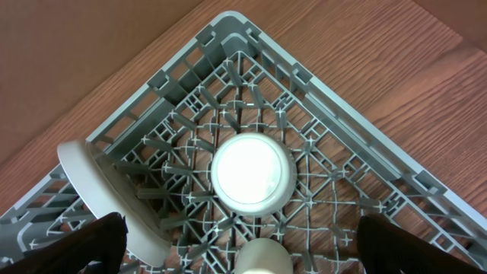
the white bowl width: 10.6 centimetres.
